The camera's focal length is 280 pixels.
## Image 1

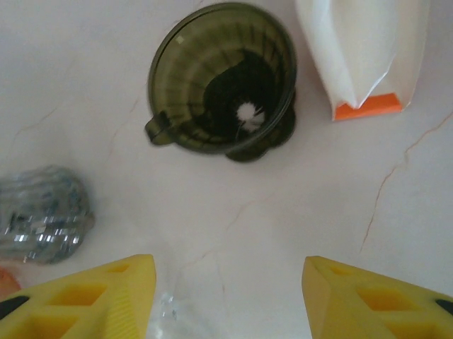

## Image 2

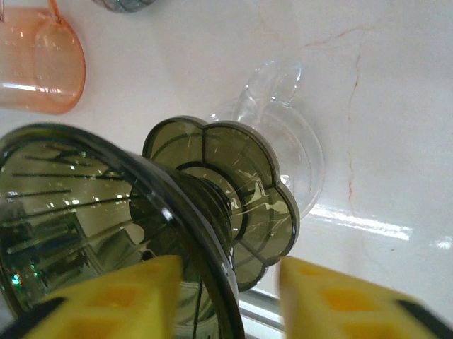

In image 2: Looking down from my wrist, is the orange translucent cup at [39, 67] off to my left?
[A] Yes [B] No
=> [A] Yes
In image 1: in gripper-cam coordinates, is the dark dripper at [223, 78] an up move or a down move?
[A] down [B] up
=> [B] up
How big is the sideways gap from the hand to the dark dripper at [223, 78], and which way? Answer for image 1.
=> left by 5 mm
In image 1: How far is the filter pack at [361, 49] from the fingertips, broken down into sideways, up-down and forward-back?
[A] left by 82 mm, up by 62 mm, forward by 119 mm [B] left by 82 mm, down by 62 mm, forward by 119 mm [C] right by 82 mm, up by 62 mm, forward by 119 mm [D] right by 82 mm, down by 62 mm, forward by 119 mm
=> [C] right by 82 mm, up by 62 mm, forward by 119 mm
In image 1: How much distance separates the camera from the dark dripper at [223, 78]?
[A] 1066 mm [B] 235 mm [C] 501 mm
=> [B] 235 mm
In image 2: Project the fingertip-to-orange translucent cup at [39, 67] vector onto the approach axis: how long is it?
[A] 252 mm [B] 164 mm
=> [A] 252 mm
